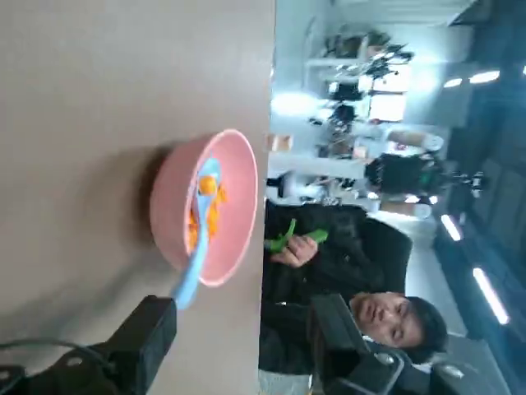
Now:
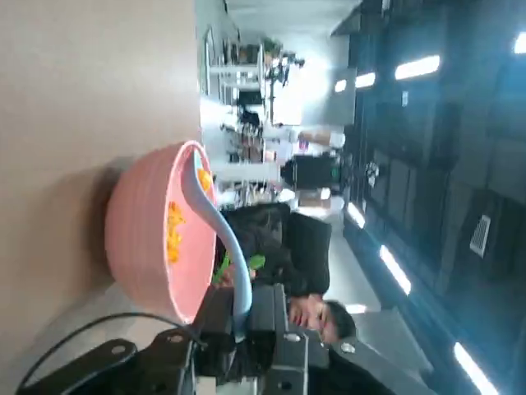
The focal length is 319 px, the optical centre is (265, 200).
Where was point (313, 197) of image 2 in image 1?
[397, 201]
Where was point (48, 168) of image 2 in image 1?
[107, 145]
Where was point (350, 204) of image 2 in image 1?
[444, 215]
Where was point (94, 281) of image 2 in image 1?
[137, 239]
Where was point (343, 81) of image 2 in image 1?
[458, 78]
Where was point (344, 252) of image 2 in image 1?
[430, 265]
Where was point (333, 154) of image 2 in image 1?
[426, 157]
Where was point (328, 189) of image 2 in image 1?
[414, 195]
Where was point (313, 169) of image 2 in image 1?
[401, 172]
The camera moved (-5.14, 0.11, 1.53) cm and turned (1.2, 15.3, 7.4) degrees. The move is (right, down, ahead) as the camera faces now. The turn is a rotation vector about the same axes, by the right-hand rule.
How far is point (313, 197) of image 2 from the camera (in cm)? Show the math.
In image 1: (397, 201)
Lens distortion: small
Without the rotation = (397, 201) rotated by (-1.2, -15.3, -7.4) degrees = (305, 197)
Disparity in x = 305 - 313 = -8 px, too small to triangulate
Depth ≈ 218.7 cm
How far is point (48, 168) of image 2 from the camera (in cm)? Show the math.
In image 1: (107, 145)
Lens distortion: small
Without the rotation = (107, 145) rotated by (-1.2, -15.3, -7.4) degrees = (-25, 173)
Disparity in x = -25 - 48 = -73 px
Pixels from centre = -25 - 265 = -290 px
Depth = (focal length * move right - pixels from centre * move ahead) / disparity = (319 * (-5.14) - (-290) * 1.53) / (-73) = (-1639.66 - (-443.7)) / (-73) = -1195.96 / (-73) = 16.4 cm
